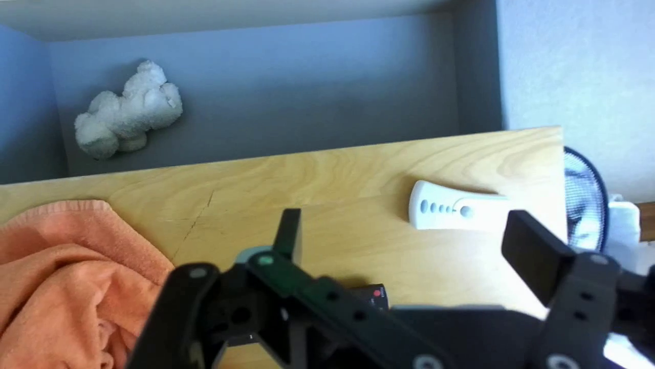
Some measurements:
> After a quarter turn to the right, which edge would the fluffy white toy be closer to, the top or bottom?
top
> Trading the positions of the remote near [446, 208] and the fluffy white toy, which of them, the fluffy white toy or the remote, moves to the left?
the remote
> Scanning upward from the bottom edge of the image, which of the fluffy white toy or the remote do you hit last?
the fluffy white toy
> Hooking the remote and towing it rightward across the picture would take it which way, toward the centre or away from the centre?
away from the centre
